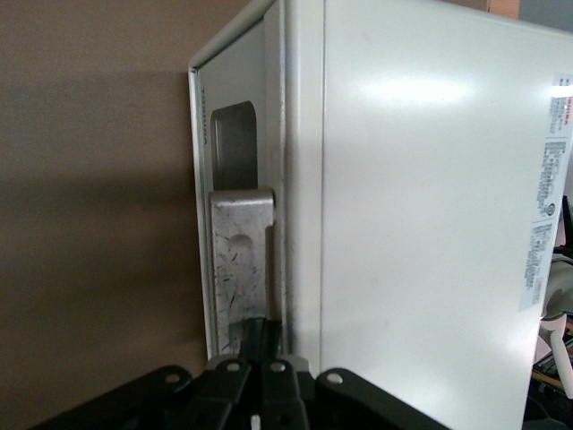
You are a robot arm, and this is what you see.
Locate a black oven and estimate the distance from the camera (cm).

I can't see the black oven here.

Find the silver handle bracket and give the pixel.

(240, 260)

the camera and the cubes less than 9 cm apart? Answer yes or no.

I don't see any cubes in this image.

